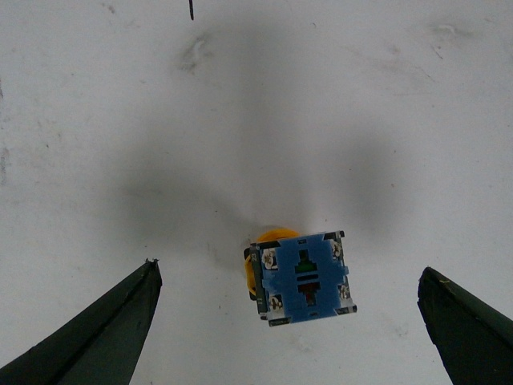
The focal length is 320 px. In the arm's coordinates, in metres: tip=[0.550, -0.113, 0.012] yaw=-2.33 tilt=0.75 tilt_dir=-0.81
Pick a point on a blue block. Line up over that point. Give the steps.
Blue block: pixel (305, 277)
Spot straight below the gripper: (278, 265)
Offset right in the picture ≈ 0.010 m
Offset up in the picture ≈ -0.005 m
Picture right, in the arm's axes = (cos(yaw), sin(yaw)) = (cos(-2.33), sin(-2.33)) = (-0.688, -0.725)
Picture up, in the arm's axes = (-sin(yaw), cos(yaw)) = (0.725, -0.688)
Move = offset right × picture right + offset up × picture up = 0.010 × (-0.688, -0.725) + (-0.005) × (0.725, -0.688) = (-0.011, -0.004) m
Goal = tip + move = (0.550, -0.113) + (-0.011, -0.004) = (0.539, -0.117) m
Distance to move = √((-0.011)² + (-0.004)²) = 0.012 m
Lined up already (within 0.02 m)? 0.012 < 0.02, so yes
